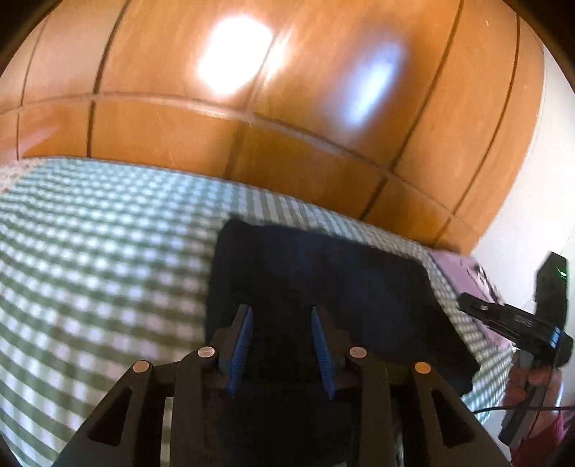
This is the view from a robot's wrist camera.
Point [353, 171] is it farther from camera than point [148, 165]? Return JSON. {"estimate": true}
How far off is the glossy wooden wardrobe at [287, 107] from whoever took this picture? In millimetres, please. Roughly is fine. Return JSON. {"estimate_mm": 372}
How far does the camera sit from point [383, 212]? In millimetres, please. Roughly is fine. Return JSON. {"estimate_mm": 579}
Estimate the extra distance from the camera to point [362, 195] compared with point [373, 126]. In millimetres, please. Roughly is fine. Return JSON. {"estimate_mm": 121}
